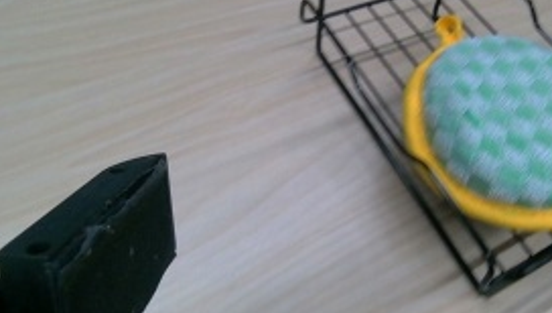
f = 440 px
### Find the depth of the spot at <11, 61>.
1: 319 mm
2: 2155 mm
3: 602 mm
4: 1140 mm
1: 319 mm

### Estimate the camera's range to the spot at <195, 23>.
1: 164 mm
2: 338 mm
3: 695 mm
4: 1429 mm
2: 338 mm

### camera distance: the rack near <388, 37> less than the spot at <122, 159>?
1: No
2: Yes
1: No

